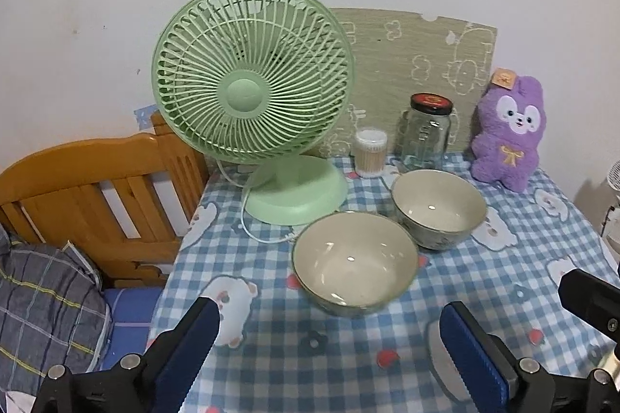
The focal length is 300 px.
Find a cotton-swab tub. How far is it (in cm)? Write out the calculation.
Position in the image: (370, 152)
Opposite edges: (370, 127), (370, 177)
Size in the image = 177 − 127 = 50 px
Actual size ≈ 8.5 cm
Distance = focal length × actual size / size in the image = 300 × 8.5 / 50 = 51.0 cm
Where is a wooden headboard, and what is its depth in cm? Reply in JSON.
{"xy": [85, 191], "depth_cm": 52.7}
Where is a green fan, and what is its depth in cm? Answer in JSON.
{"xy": [253, 100], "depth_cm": 25.7}
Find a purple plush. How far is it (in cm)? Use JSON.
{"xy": [510, 133], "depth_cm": 42.7}
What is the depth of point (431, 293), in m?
0.325
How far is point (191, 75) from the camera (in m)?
0.235
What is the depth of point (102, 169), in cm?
49.3
